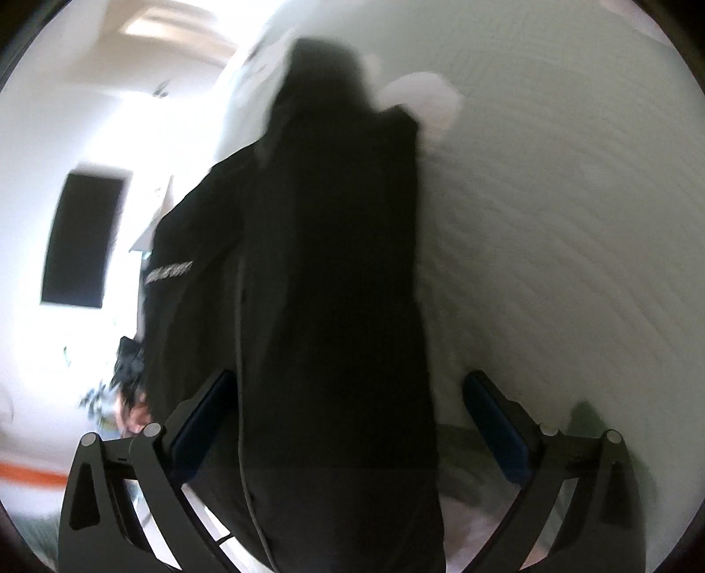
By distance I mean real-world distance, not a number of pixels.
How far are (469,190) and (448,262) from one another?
3.4 centimetres

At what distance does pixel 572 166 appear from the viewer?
71 millimetres

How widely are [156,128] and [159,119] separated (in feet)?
0.34

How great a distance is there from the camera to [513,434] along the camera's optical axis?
63 mm

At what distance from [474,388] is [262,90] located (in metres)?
0.46

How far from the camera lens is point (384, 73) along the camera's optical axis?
0.479 ft

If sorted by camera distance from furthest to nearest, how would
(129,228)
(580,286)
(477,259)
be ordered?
1. (129,228)
2. (477,259)
3. (580,286)

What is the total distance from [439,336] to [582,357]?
6.1 cm

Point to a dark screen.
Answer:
(84, 243)

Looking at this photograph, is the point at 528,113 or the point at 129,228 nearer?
the point at 528,113

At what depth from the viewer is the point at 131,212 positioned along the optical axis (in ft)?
4.61

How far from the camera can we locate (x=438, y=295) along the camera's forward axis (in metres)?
0.11

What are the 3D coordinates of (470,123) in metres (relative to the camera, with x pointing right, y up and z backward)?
(0.056, 0.082, -0.103)

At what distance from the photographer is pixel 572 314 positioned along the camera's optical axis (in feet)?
0.24

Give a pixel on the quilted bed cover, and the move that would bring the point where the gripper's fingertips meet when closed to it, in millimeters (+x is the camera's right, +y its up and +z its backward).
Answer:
(551,221), offset (72, 64, 50)

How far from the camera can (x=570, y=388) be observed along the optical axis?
0.226 feet

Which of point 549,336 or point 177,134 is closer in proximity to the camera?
point 549,336

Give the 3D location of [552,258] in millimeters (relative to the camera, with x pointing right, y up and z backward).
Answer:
(72, 13, -79)

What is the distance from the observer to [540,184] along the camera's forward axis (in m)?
0.08
